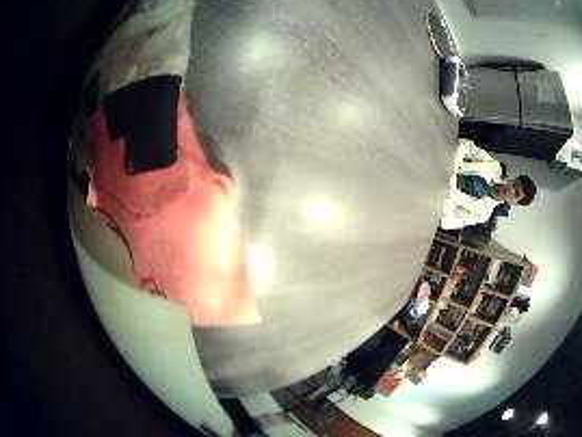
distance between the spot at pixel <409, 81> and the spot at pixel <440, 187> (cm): 34.0
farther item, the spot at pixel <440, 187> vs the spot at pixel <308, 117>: spot at pixel <440, 187>
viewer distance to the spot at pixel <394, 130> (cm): 18.2
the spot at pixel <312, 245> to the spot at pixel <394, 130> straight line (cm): 20.3
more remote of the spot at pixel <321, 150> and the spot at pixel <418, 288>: spot at pixel <418, 288>
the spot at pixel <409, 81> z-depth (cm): 15.7
